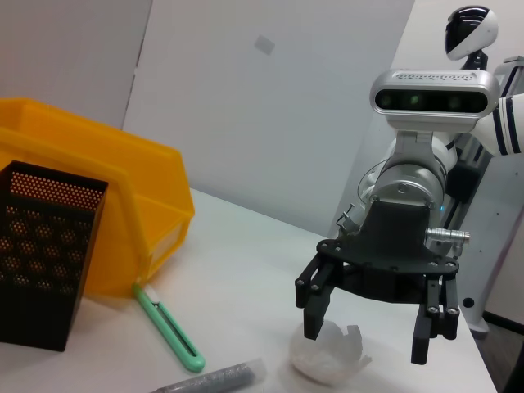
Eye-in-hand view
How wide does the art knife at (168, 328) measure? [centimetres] 1.6 centimetres
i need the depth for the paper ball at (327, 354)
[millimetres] 425 millimetres
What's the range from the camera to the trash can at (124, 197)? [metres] 0.404 metres
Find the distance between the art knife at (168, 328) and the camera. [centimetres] 41.1 centimetres
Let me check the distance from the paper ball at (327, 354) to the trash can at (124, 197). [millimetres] 215 millimetres
